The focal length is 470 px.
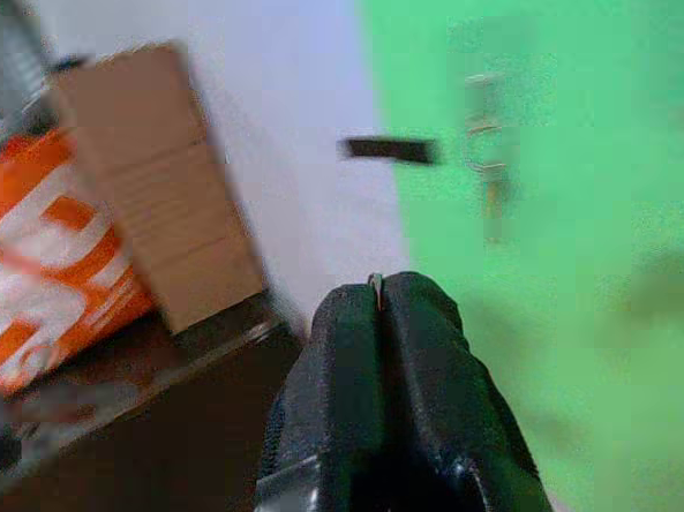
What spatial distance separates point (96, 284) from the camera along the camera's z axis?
0.690 m

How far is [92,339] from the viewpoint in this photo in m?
0.714

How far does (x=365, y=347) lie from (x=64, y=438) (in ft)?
2.124

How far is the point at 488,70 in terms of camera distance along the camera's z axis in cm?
21.7

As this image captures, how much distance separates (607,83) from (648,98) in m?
0.016

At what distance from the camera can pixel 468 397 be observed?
0.062 metres

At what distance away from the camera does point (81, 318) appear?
2.280 ft

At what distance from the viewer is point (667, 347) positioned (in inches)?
7.84

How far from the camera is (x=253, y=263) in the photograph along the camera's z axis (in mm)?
701

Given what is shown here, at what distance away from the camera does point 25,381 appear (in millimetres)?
690

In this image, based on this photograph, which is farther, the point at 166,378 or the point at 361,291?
the point at 166,378

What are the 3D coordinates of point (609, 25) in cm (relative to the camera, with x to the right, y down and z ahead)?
(9.6, -8.3, 16.6)

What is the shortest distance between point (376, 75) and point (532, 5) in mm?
120

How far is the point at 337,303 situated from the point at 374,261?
1.035 feet

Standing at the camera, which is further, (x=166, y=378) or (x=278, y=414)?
(x=166, y=378)

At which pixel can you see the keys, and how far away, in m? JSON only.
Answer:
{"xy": [490, 152], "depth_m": 0.236}

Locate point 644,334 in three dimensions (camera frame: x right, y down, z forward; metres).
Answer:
(0.134, 0.035, 0.206)

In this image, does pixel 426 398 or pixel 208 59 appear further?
pixel 208 59
